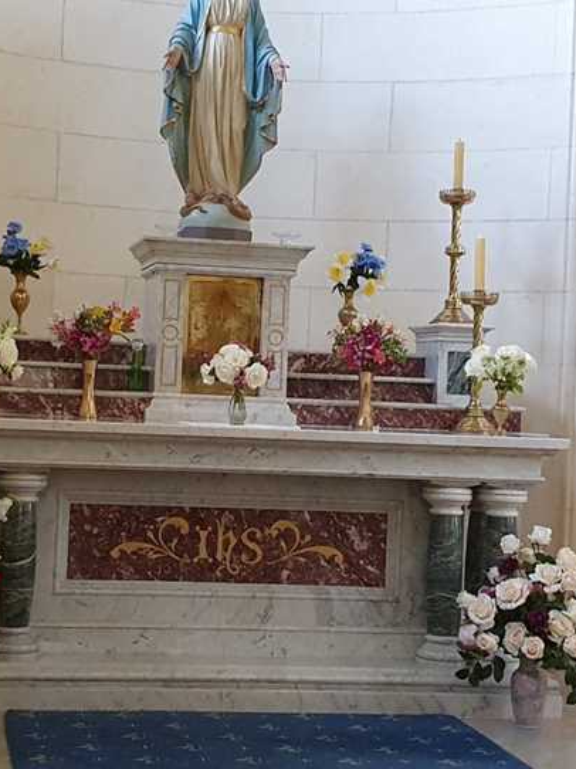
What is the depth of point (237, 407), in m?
7.355
